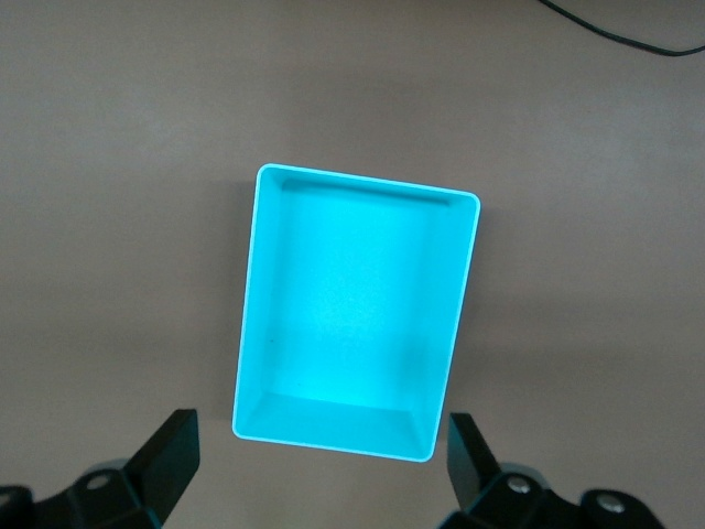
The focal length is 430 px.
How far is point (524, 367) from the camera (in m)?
0.58
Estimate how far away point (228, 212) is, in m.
0.55
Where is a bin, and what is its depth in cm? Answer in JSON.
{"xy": [357, 310], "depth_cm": 56.6}
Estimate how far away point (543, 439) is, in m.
0.59
